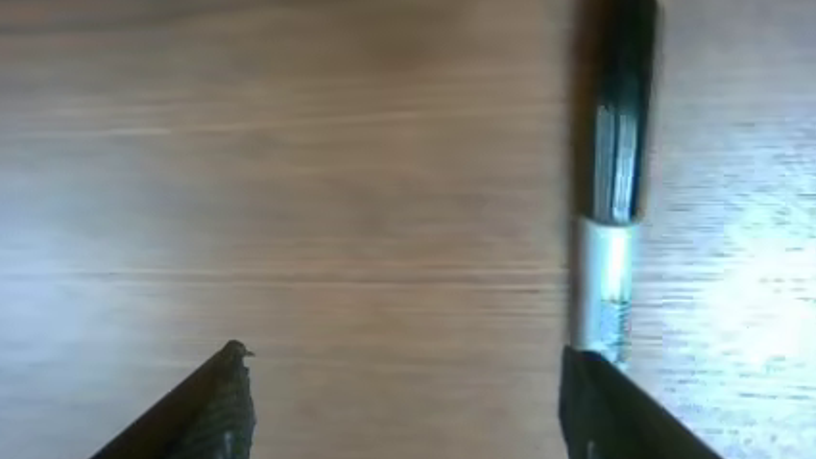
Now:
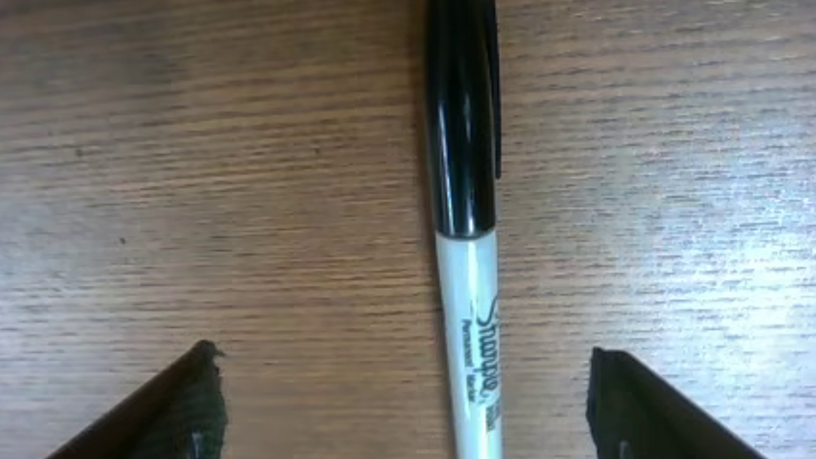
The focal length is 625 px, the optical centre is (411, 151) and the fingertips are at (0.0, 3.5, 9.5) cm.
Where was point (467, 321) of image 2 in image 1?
[606, 301]
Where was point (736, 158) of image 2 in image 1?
out of view
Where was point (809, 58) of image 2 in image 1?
out of view
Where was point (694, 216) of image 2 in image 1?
out of view
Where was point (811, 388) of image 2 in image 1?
out of view
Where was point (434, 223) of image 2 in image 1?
[584, 211]
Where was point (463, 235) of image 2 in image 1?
[613, 223]
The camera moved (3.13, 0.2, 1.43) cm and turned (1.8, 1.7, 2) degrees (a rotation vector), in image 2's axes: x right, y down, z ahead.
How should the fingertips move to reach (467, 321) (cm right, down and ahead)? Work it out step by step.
In image 1: (606, 301)
Lens distortion: small
Corrected for the turn = (606, 301) rotated by (-1.8, -1.7, -2) degrees = (593, 314)
Shift in x = 593 - 467 = 126 px
Pixels from centre = 593 - 411 = 182 px
Depth = (focal length * move right - pixels from centre * move ahead) / shift = (625 * 3.13 - 182 * 1.43) / 126 = (1956.25 - 260.26) / 126 = 1695.99 / 126 = 13.5 cm
Right of the camera = (x - centre x) * depth / focal length = (467 - 411) * 13.5 / 625 = 1.2 cm
Down from the camera = (y - centre y) * depth / focal length = (321 - 151) * 13.5 / 625 = 3.7 cm
From the fingertips = (right, down, depth) - fingertips = (1.2, 3.7, 13.5) - (0.0, 3.5, 9.5) = (1.2, 0.2, 4.0) cm
Would closing now pinch that exact spot? no
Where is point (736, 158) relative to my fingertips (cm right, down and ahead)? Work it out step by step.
In image 1: out of view, so can't triangulate
Depth ~ 12.3 cm
Right of the camera = (x - centre x) * depth / focal length = (736 - 411) * 12.3 / 625 = 6.4 cm
Down from the camera = (y - centre y) * depth / focal length = (158 - 151) * 12.3 / 625 = 0.1 cm
From the fingertips = (right, down, depth) - fingertips = (6.4, 0.1, 12.3) - (0.0, 3.5, 9.5) = (6.4, -3.4, 2.8) cm
Would closing now pinch that exact spot? no
